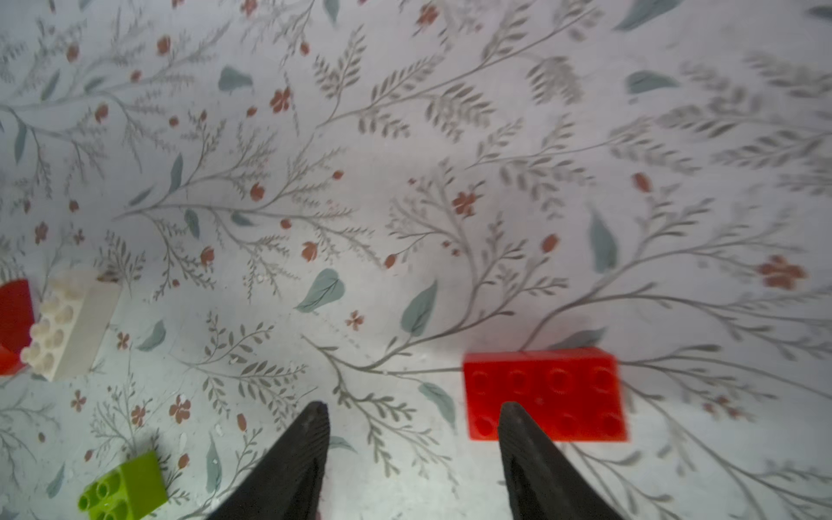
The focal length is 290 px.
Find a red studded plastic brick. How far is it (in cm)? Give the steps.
Location: (561, 383)
Edge pixels: (467, 400), (619, 393)
Apparent size = √((619 - 467)² + (400 - 393)²) = 152 px
True size ≈ 6.0 cm
Depth = focal length · true size / apparent size = 290 · 6.0 / 152 = 11.4 cm
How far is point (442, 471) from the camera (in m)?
0.148
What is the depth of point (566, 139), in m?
0.152
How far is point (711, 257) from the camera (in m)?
0.132
